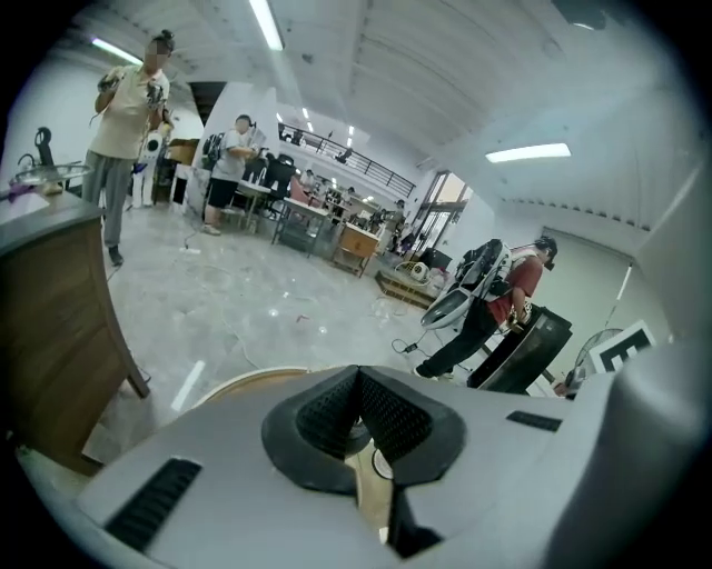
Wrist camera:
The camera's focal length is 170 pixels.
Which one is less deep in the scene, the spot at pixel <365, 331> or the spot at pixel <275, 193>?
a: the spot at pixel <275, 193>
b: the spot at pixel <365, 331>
b
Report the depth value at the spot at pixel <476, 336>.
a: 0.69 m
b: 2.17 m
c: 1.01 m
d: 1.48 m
c
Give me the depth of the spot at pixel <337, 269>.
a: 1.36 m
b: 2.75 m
b
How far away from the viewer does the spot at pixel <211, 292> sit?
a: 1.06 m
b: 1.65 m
a
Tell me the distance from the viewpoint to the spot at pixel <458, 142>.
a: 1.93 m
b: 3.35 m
a
